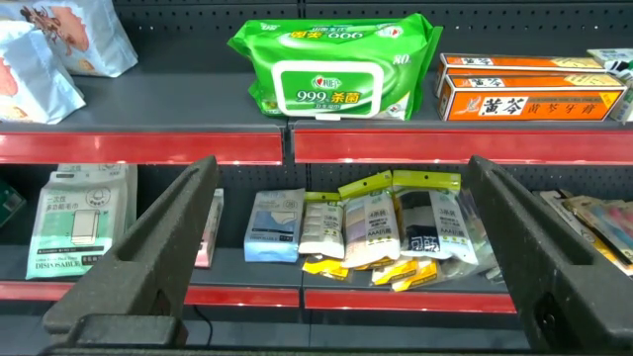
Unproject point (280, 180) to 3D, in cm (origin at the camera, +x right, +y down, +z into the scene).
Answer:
(-8.9, 1.1, 84.0)

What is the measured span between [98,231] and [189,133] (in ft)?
1.61

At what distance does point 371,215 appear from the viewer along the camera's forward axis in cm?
73.9

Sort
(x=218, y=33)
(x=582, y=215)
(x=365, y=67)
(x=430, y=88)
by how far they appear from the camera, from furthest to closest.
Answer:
(x=582, y=215)
(x=218, y=33)
(x=430, y=88)
(x=365, y=67)

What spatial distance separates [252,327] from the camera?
989 mm

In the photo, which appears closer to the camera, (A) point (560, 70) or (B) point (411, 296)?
(A) point (560, 70)

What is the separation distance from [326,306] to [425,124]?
1.569ft

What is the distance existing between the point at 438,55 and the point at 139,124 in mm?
439

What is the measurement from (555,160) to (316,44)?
316 mm

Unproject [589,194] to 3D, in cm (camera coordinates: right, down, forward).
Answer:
(73.9, 4.9, 88.4)

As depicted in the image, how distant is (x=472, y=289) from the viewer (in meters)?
0.69

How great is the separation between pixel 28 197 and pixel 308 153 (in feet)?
2.91

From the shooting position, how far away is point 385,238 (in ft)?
2.22

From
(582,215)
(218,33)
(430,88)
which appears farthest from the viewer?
(582,215)

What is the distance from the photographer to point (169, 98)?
446 mm

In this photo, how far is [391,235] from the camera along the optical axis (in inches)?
26.70

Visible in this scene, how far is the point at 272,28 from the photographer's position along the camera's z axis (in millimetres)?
345

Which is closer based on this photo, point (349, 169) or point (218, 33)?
point (218, 33)

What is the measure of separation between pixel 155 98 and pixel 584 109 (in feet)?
1.76

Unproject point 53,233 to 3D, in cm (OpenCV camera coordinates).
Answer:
(-56.6, 12.5, 71.1)

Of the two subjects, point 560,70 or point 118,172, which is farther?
point 118,172

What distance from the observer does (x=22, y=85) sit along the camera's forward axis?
37.4 centimetres

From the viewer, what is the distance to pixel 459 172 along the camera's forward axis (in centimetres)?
81.3
